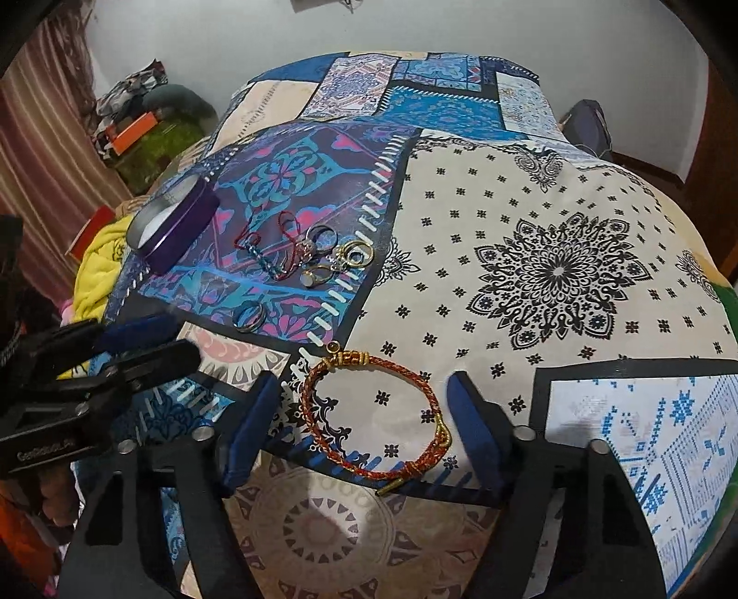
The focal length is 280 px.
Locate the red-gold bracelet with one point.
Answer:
(369, 415)

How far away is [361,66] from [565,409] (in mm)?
749

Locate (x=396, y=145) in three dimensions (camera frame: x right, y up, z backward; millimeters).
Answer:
(31, 134, -212)

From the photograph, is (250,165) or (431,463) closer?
(431,463)

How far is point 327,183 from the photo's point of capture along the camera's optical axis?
0.201 metres

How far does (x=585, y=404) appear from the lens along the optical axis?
7.1cm

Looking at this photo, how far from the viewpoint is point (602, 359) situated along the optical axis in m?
0.076

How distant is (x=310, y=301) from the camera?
0.536 ft

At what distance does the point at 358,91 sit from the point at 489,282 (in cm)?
54.6

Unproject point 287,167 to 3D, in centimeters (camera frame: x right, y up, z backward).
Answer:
(-6.4, 12.1, -22.4)

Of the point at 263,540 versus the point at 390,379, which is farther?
the point at 390,379

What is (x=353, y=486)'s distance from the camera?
0.334 feet

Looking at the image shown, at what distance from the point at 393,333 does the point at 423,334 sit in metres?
0.015

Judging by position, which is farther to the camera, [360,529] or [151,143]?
[151,143]

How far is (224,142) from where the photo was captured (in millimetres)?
462

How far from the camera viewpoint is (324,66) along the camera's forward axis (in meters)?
0.525

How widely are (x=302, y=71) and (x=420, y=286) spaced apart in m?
0.698

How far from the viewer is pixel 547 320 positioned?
0.361ft
